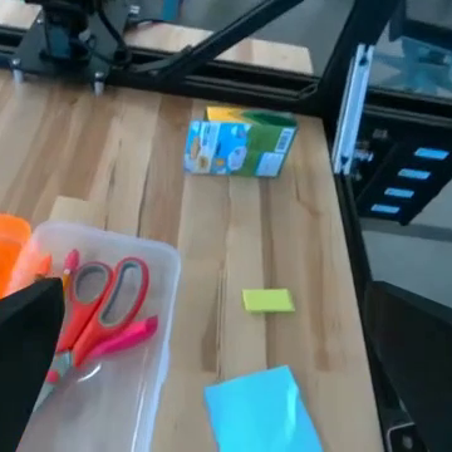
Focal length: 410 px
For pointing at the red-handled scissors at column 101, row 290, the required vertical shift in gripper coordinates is down.
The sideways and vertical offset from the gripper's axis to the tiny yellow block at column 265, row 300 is 6 centimetres to the right and 14 centimetres down.
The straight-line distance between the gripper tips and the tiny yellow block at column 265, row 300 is 29 centimetres.
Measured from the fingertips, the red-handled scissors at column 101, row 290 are 27 centimetres away.
